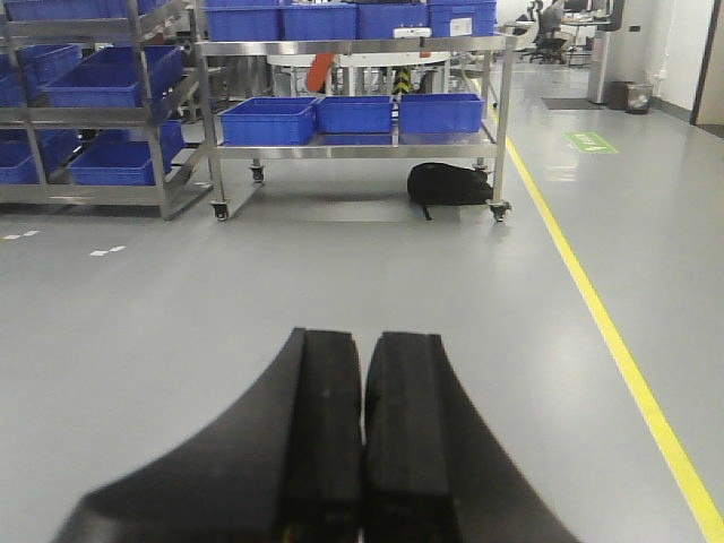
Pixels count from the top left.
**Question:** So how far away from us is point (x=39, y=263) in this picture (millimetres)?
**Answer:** 2419

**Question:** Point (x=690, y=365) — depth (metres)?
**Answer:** 1.660

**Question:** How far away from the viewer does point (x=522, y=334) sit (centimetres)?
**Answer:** 181.9

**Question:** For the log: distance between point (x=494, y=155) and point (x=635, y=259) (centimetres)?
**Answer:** 75.6

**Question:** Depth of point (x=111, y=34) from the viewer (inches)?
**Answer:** 100.2

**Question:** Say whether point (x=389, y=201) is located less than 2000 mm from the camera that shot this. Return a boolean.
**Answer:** False

